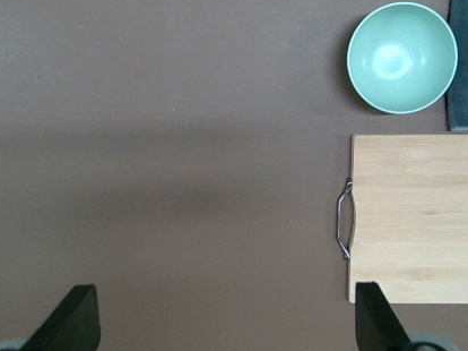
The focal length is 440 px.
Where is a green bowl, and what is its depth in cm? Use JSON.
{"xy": [404, 49], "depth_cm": 56.3}
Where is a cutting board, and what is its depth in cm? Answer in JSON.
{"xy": [441, 225], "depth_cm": 59.2}
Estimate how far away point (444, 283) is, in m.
0.60
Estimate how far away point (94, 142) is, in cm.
59.8
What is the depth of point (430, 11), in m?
0.52
